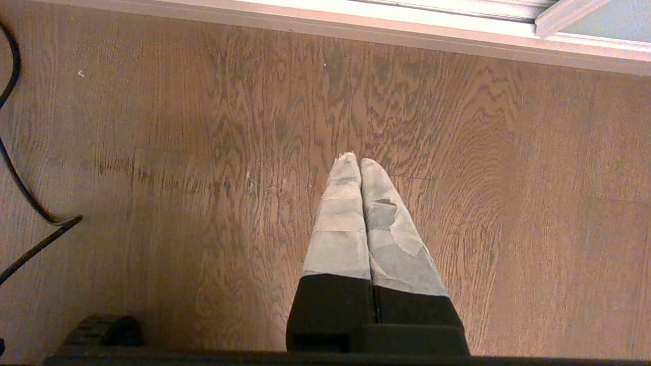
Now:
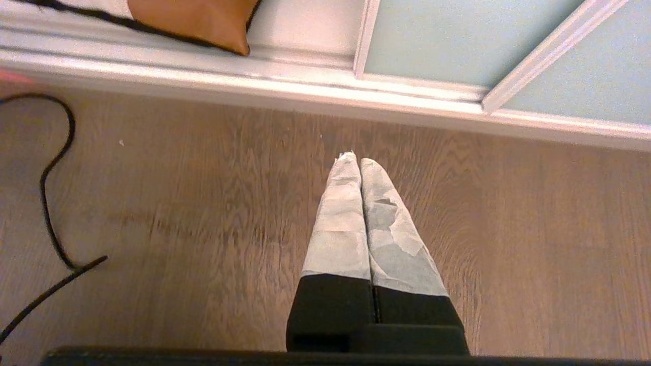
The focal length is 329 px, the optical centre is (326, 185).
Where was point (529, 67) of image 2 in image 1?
out of view
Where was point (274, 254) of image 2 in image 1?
[272, 206]
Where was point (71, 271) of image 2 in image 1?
[51, 227]
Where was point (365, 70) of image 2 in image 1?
out of view
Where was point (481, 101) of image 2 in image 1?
[534, 21]
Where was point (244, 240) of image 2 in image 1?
[237, 190]
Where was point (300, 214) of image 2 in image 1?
[300, 161]
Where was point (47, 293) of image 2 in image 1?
[29, 246]
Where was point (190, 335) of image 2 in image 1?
[187, 288]
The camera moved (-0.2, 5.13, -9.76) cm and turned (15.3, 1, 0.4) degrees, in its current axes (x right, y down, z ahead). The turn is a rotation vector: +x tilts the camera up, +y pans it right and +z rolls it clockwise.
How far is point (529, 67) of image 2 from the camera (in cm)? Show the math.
In image 1: out of view, so can't triangulate
Estimated depth: about 48.3 cm
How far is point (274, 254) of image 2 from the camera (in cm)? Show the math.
In image 1: (272, 206)
Lens distortion: small
With the camera's turn undone = (272, 206) rotated by (-15.3, -1, -0.4) degrees = (263, 299)
Shift in y = 299 - 254 = 45 px
Pixels from centre = 299 - 185 = 114 px
Depth = (focal length * move down - pixels from centre * move ahead) / shift = (329 * 5.13 - 114 * (-9.76)) / 45 = (1687.77 - (-1112.64)) / 45 = 2800.41 / 45 = 62.2 cm
